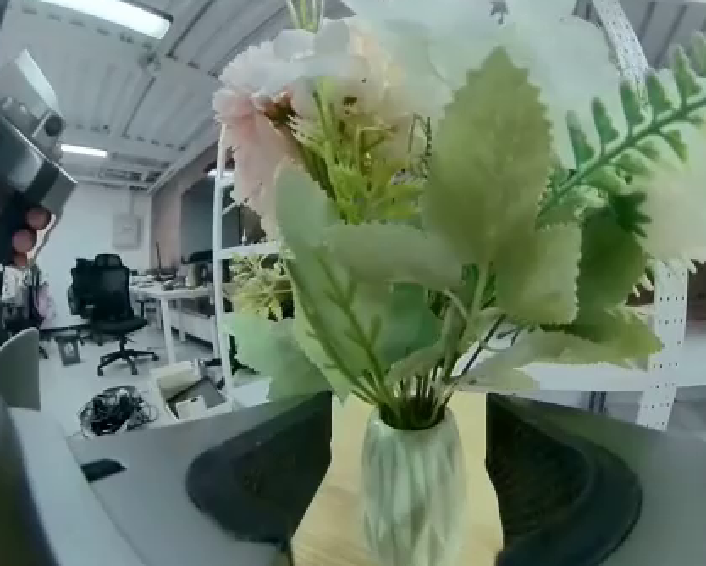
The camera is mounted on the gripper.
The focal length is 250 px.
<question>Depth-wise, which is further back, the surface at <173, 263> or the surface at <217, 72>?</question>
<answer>The surface at <173, 263>.</answer>
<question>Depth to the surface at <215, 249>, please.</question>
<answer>1.49 metres.</answer>
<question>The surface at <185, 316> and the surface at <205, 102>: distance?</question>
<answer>2.64 metres.</answer>
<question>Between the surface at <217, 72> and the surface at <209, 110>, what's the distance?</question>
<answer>0.75 metres.</answer>
